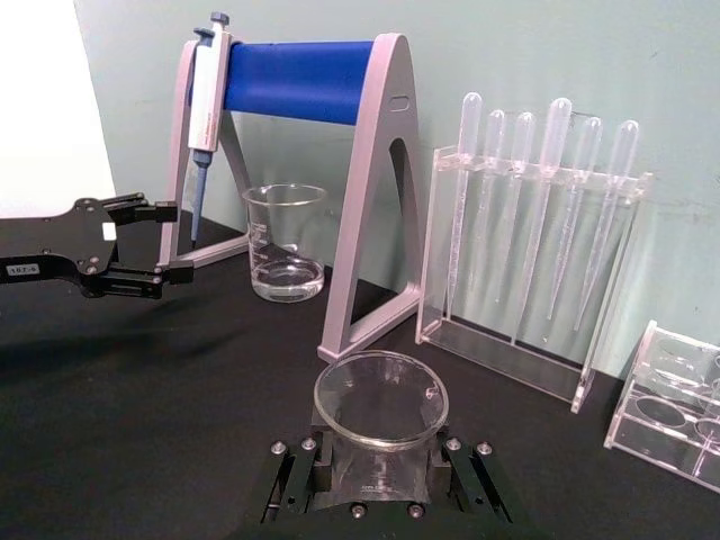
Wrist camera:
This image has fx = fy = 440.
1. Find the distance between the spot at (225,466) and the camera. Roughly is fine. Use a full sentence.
The scene depth at the spot at (225,466) is 30 centimeters.
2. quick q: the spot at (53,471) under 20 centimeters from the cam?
No.
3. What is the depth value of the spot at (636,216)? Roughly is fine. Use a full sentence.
The depth of the spot at (636,216) is 30 centimeters.
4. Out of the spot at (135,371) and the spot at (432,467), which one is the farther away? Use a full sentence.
In this photo, of the spot at (135,371) and the spot at (432,467), the more distant one is the spot at (135,371).
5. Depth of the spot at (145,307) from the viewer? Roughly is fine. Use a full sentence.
As far as I can tell, the spot at (145,307) is 48 centimeters from the camera.
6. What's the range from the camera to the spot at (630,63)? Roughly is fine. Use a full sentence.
From the lens, the spot at (630,63) is about 32 centimeters away.
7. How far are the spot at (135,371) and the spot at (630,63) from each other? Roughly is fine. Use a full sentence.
The distance from the spot at (135,371) to the spot at (630,63) is 46 centimeters.
